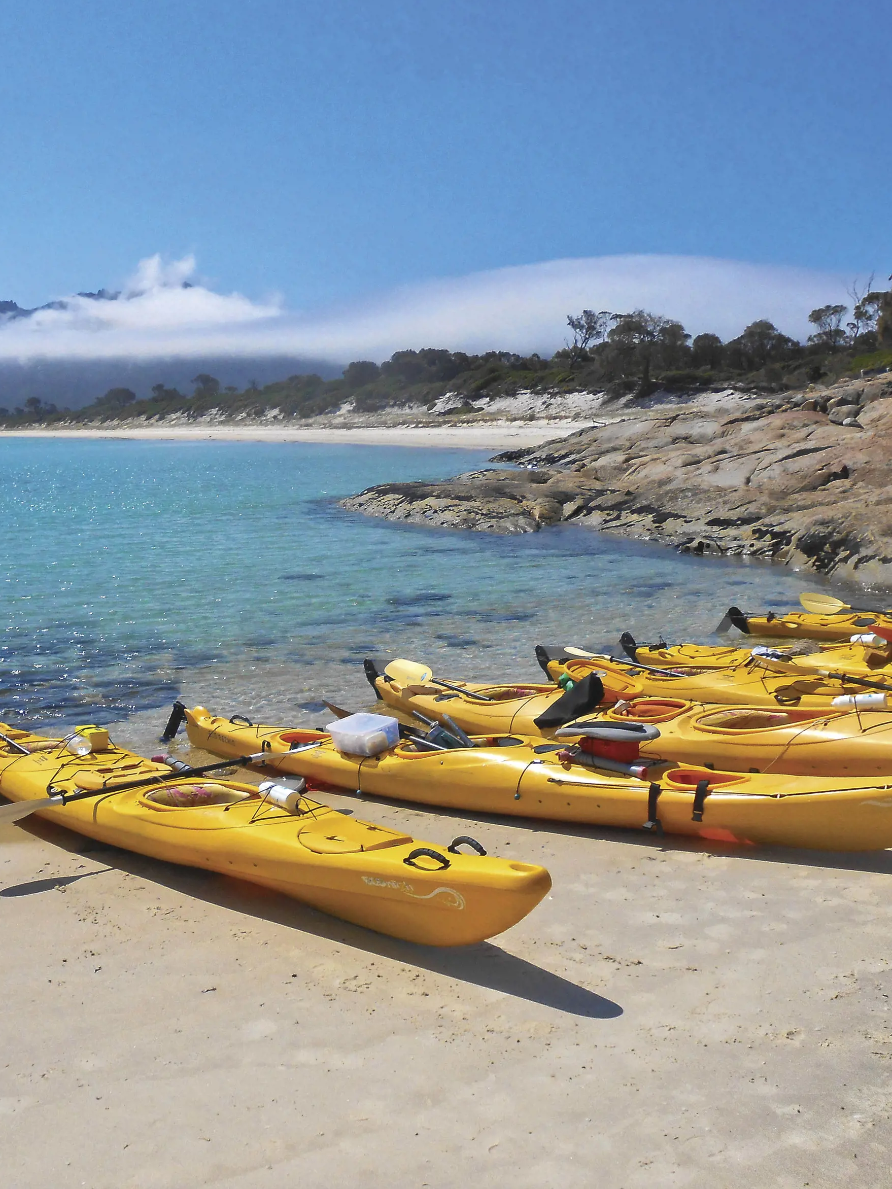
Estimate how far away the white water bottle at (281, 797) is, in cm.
589.5
